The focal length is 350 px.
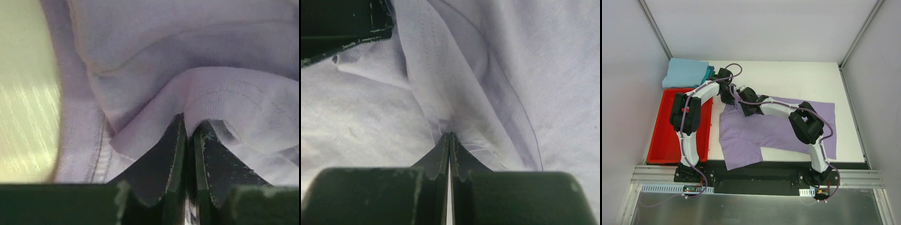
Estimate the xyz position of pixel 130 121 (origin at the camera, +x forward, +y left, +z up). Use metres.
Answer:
(0.173, 0.009, -0.004)

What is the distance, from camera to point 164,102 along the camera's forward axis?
161 mm

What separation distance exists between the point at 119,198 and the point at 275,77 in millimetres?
145

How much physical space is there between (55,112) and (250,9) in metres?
0.099

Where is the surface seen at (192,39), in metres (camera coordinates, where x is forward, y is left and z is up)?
(0.151, -0.018, 0.032)

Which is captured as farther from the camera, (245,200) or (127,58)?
(127,58)

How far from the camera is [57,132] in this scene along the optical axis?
0.173 metres

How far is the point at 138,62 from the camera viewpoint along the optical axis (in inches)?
6.09

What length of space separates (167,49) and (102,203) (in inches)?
4.91

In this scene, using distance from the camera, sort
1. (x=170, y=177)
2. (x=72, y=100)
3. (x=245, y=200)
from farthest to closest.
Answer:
(x=72, y=100) → (x=170, y=177) → (x=245, y=200)

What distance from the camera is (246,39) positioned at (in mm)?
155

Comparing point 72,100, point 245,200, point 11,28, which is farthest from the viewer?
point 72,100

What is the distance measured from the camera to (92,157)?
18.6 cm

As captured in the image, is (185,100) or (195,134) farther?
(185,100)

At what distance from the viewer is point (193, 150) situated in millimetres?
105

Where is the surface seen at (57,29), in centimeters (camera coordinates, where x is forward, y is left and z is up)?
(14.4, 3.7, 3.4)

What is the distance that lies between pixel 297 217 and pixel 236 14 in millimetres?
129

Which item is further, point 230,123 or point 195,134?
point 230,123

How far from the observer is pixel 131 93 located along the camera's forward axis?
162mm

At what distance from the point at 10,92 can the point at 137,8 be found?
2.54 inches

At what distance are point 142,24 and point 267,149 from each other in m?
0.098

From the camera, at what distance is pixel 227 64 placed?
0.160 m

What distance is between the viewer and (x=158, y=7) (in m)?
0.139
